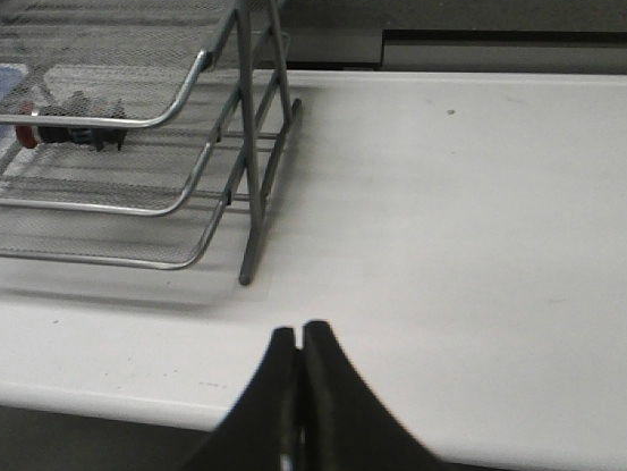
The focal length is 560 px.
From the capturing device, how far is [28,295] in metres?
0.465

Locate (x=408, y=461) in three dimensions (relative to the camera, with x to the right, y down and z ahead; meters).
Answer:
(0.011, 0.027, 0.068)

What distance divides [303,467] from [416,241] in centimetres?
40.4

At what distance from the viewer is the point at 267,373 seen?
0.303ft

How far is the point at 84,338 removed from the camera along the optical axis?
427 millimetres

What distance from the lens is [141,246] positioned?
0.493m

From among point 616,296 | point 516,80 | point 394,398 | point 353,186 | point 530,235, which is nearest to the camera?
point 394,398

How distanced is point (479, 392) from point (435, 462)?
339 mm

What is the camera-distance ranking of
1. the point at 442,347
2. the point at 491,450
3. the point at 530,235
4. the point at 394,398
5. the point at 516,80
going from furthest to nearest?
1. the point at 516,80
2. the point at 530,235
3. the point at 442,347
4. the point at 394,398
5. the point at 491,450

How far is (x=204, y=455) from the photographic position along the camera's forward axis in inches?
2.80

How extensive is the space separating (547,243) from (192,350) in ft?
0.995

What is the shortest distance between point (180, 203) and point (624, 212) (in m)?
0.383

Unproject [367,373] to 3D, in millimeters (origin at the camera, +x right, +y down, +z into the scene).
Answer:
(38, 96, 396)

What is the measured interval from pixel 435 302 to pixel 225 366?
0.167 meters

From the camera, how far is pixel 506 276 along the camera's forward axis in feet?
1.489

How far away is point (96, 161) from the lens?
0.581m

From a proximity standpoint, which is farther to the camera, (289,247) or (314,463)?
(289,247)

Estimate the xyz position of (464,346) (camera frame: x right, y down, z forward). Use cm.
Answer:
(10.8, 7.9, 40.9)

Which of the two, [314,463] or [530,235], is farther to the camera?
[530,235]

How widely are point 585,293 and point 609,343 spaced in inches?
1.80

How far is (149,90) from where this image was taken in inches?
14.70

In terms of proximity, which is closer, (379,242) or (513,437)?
(513,437)

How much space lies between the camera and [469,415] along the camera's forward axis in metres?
0.372
